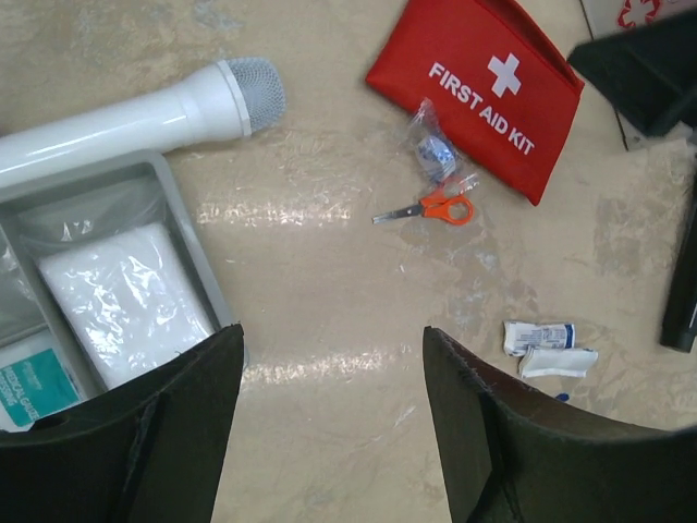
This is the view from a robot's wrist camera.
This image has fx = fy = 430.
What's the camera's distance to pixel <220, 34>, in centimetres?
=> 28.7
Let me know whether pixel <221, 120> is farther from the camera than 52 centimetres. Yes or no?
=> no
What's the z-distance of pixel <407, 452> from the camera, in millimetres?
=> 345
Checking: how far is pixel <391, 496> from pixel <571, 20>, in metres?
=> 0.473
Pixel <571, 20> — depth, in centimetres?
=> 41.6
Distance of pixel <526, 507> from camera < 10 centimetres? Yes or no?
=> yes
